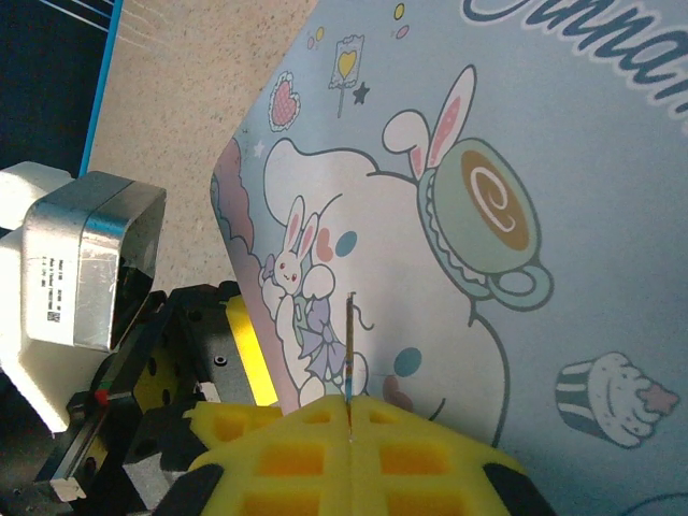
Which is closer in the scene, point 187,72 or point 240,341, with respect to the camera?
point 240,341

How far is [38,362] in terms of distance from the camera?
0.12 m

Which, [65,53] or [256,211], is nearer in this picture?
[256,211]

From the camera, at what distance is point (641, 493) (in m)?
0.06

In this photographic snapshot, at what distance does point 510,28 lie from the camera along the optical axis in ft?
0.28

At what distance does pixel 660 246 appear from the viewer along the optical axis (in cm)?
6.4

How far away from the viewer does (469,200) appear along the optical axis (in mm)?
89

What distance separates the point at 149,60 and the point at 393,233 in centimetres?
45.1

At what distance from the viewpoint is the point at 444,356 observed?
0.09 m

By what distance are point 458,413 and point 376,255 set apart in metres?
0.04

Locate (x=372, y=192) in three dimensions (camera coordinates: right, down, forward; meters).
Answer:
(0.007, -0.017, 0.106)

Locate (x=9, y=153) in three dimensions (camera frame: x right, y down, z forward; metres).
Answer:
(-0.446, -0.145, 0.552)

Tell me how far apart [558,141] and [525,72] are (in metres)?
0.02

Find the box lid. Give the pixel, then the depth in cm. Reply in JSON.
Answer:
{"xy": [516, 161], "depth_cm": 8.3}

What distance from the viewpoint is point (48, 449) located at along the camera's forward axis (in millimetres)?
135

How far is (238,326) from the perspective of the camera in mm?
180

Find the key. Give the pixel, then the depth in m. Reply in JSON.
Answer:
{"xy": [349, 348], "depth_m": 0.099}

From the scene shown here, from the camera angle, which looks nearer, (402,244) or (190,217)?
(402,244)

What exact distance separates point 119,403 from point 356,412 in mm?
88
